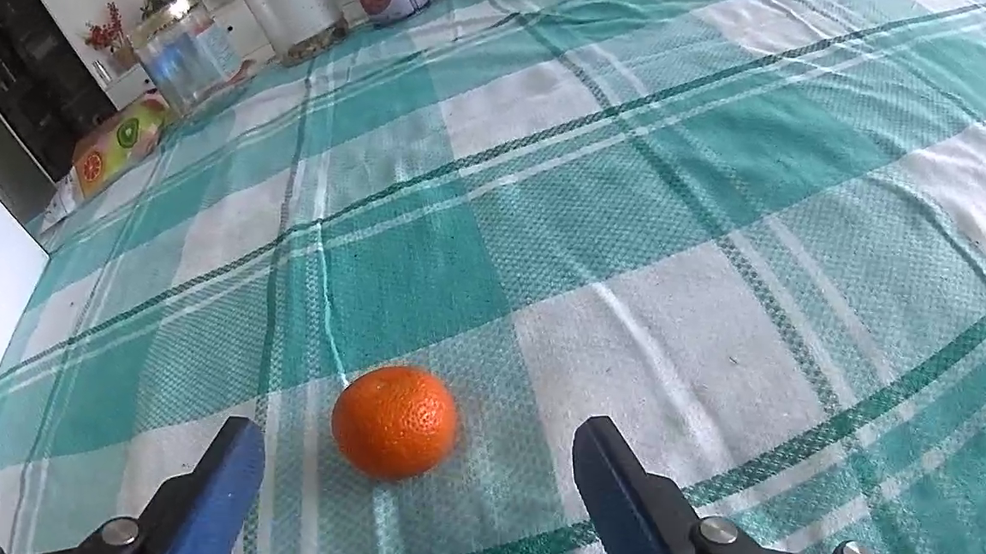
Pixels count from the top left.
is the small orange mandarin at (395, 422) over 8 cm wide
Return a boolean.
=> False
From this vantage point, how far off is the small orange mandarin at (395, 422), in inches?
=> Roughly 5.4 in.
